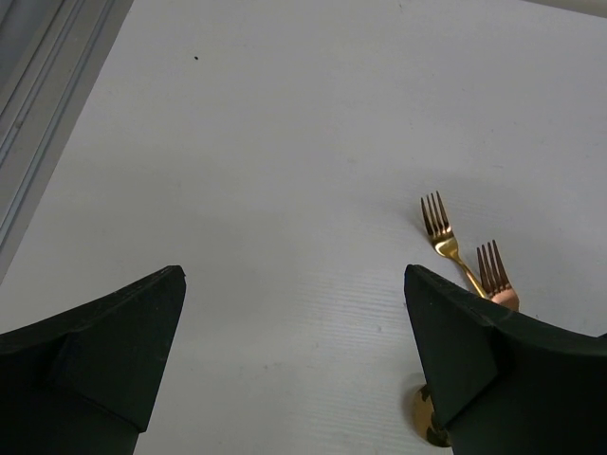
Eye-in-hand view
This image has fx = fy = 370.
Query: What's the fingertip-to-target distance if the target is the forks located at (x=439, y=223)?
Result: It measures 0.215 m.
